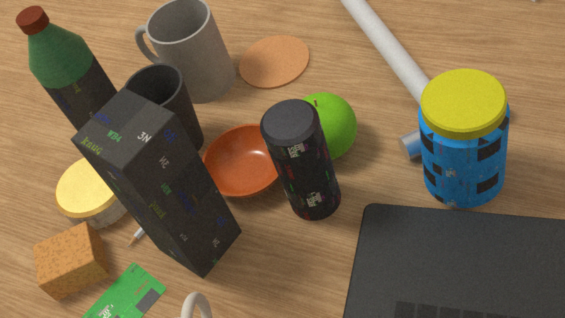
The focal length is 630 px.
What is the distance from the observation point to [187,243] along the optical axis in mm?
585

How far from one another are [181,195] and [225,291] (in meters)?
0.123

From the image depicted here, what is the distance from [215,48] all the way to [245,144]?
119 mm

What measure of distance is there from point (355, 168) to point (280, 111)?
0.145 metres

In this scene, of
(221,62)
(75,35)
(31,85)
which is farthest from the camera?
(31,85)

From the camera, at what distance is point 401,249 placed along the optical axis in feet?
1.930

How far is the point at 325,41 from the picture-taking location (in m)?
0.792

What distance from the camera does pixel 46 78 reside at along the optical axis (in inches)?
26.51

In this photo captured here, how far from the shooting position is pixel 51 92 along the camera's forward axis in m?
0.695

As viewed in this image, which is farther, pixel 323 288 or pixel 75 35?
pixel 75 35

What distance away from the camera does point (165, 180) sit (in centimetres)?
52.6

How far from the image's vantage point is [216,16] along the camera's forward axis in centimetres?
87.0

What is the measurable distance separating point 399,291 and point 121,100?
0.293 meters

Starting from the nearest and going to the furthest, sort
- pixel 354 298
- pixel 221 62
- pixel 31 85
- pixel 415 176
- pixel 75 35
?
1. pixel 354 298
2. pixel 415 176
3. pixel 75 35
4. pixel 221 62
5. pixel 31 85

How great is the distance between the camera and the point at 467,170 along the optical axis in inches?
21.83

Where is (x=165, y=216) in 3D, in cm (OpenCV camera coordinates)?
(-10.0, 4.9, 54.4)

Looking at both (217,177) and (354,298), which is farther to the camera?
(217,177)

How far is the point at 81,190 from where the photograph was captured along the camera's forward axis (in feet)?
2.267

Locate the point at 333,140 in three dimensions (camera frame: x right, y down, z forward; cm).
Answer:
(5.2, -1.9, 63.7)

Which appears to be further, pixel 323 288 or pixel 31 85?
pixel 31 85

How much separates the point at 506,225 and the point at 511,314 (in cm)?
8.5

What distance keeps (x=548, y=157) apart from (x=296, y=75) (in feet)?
0.982

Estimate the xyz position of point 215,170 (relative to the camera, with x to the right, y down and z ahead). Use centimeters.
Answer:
(-7.4, 1.2, 69.4)
